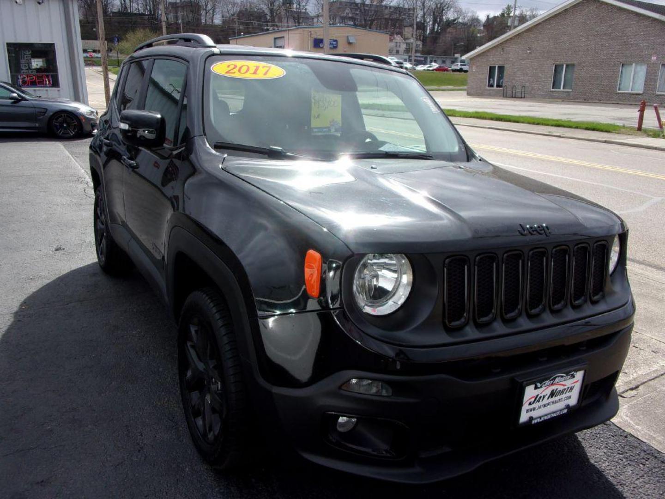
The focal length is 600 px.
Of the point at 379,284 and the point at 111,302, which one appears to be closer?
the point at 379,284

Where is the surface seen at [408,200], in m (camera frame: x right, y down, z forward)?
(0.30, -0.20, 2.41)

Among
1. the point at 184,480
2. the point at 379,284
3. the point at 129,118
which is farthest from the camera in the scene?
the point at 129,118

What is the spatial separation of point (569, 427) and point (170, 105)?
269cm

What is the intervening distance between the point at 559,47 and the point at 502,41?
5.41m

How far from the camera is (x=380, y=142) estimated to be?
11.5ft

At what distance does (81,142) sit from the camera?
15258mm

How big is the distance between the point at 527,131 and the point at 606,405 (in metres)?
19.0

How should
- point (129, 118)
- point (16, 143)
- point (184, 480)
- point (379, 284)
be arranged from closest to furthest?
point (379, 284)
point (184, 480)
point (129, 118)
point (16, 143)

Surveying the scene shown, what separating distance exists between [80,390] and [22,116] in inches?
556

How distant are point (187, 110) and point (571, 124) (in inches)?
835

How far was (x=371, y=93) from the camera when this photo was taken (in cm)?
386

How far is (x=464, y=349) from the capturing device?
80.2 inches

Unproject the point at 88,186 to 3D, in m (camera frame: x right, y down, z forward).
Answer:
(-3.87, -1.00, 9.50)

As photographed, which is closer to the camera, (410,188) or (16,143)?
(410,188)

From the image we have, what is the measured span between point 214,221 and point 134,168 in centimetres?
144

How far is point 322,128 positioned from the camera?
131 inches

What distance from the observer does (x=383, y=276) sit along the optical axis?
2.06 m

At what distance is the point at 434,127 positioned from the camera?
12.2 ft

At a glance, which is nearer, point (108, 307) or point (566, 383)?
point (566, 383)

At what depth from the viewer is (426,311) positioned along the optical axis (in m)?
2.05

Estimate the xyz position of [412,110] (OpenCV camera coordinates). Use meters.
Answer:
(0.51, -0.89, 3.83)

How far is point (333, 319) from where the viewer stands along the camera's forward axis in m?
1.99
